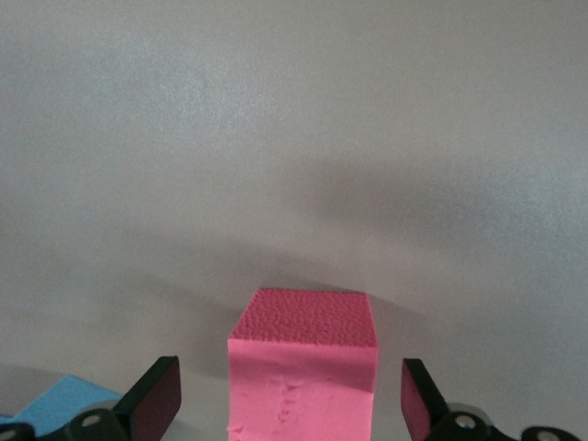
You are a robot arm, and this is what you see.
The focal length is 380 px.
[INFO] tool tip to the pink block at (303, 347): 2.6 cm.
